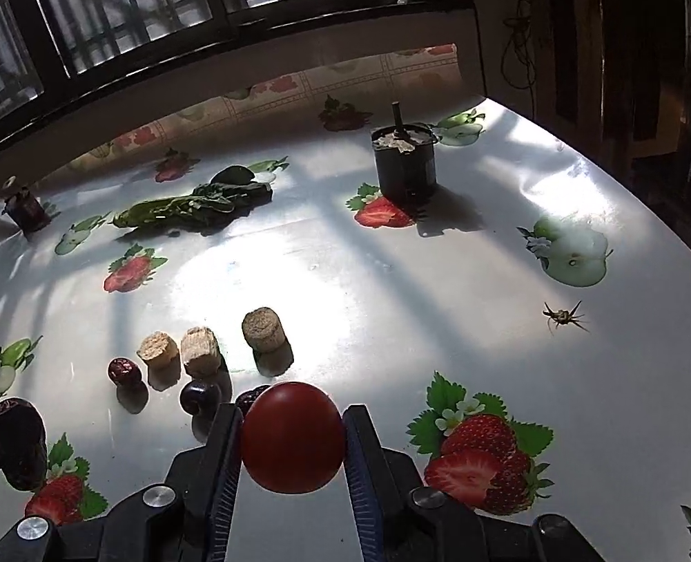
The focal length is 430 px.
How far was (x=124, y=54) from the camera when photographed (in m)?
1.112

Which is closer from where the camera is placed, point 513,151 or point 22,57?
point 513,151

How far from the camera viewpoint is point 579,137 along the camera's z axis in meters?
1.170

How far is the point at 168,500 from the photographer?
69mm

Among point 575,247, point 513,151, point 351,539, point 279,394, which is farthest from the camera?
point 513,151

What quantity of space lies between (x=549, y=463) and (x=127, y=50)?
4.978 ft

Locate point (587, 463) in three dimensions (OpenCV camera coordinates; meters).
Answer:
(0.132, 0.092, 0.183)

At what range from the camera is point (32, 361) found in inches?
12.36

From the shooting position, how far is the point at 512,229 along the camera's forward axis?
341 mm

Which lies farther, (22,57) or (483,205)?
(22,57)

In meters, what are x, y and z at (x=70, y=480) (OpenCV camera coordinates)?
(-0.181, 0.133, 0.216)

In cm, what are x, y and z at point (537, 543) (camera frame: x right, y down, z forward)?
(3.8, 4.8, 6.3)

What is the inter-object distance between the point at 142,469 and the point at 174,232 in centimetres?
28.5

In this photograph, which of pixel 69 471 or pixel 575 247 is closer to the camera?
pixel 69 471

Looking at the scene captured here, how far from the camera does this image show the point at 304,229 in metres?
0.393

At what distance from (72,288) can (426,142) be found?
0.399 m

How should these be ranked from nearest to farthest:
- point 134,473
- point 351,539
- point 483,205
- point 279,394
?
point 279,394 < point 351,539 < point 134,473 < point 483,205

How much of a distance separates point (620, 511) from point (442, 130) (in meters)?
0.464

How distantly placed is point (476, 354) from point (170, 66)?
1.214 metres

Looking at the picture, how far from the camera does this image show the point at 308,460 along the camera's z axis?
3.88 inches

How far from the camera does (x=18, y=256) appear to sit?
0.504m

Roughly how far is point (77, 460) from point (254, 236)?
255 millimetres

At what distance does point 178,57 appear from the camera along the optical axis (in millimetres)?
1062
